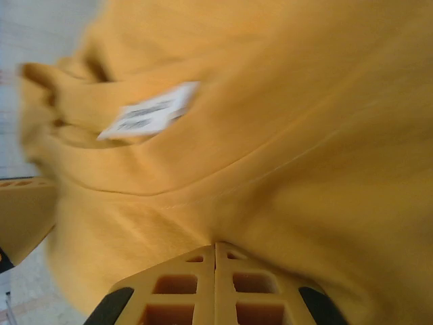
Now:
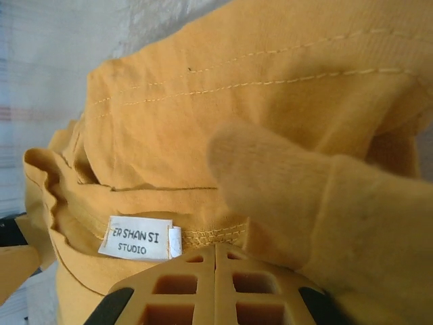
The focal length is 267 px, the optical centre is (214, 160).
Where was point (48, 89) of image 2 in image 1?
[46, 35]
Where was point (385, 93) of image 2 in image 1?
out of view
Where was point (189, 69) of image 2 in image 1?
out of view
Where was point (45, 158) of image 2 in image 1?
[45, 78]
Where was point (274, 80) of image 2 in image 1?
out of view
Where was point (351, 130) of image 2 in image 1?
out of view
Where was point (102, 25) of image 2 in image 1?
out of view
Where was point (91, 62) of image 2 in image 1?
out of view
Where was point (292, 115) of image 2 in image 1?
out of view
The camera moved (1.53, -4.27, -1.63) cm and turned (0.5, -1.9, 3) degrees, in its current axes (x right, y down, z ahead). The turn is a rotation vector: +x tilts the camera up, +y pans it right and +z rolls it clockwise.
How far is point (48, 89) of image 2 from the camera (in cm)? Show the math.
In image 1: (46, 35)
Lens distortion: small
With the camera's turn undone = (46, 35) rotated by (-0.5, 1.9, -3) degrees = (53, 49)
Shift in y = 49 − 89 = -40 px
Pixels from centre = 49 − 160 = -111 px
Depth = (focal length × move down − pixels from centre × move ahead) / shift = (267 × (-4.27) − (-111) × (-1.63)) / (-40) = (-1140.09 − 180.93) / (-40) = -1321.02 / (-40) = 33.0 cm
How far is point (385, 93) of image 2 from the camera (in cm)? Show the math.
In image 1: out of view, so can't triangulate
Depth by eye ≈ 6.0 cm
